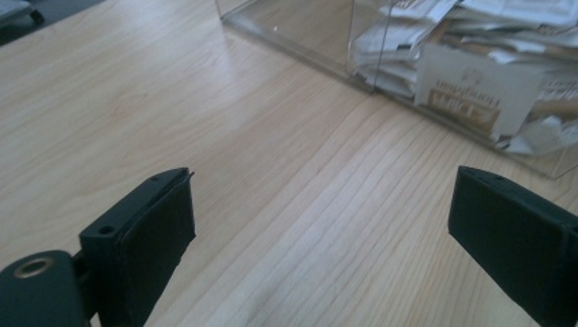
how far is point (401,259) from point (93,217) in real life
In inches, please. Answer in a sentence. A straight line from point (93,217) to point (401,259) would be 7.4 inches long.
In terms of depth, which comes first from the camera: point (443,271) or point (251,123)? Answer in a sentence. Between point (443,271) and point (251,123), the one that comes first in depth is point (443,271).
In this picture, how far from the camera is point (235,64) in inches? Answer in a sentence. The z-distance from the camera to point (235,64) is 10.5 inches.
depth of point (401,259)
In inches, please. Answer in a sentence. In this image, the depth of point (401,259) is roughly 6.4 inches.
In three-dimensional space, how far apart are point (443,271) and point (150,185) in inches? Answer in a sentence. The vector from point (443,271) to point (150,185) has a length of 6.0 inches.
